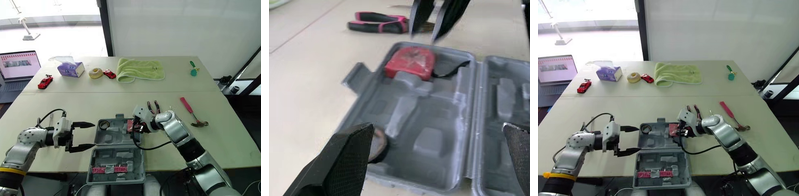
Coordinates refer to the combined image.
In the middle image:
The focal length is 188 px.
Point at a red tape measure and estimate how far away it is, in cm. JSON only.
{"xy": [410, 62], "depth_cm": 24.4}
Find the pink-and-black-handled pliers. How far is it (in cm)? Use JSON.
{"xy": [375, 22], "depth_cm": 34.5}
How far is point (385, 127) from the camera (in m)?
0.19
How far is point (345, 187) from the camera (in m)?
0.07
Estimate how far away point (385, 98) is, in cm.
22.0
